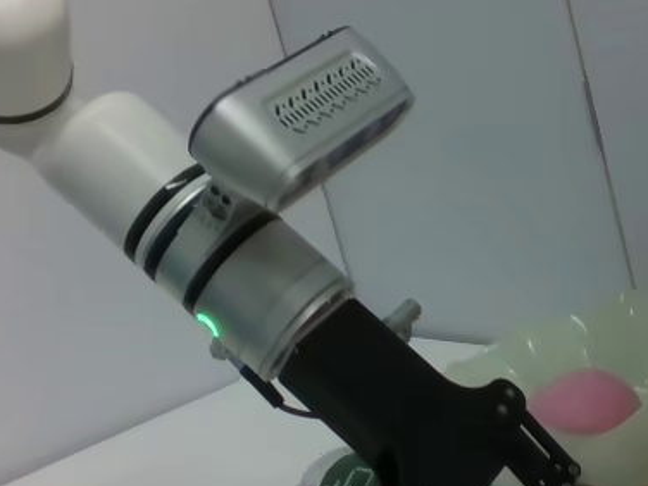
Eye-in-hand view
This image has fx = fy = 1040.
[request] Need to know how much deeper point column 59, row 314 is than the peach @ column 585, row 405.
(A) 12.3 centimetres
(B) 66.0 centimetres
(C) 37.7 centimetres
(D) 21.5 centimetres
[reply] C
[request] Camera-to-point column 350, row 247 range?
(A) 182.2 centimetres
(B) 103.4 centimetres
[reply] B
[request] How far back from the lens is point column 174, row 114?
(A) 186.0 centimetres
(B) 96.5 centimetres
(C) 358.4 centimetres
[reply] B
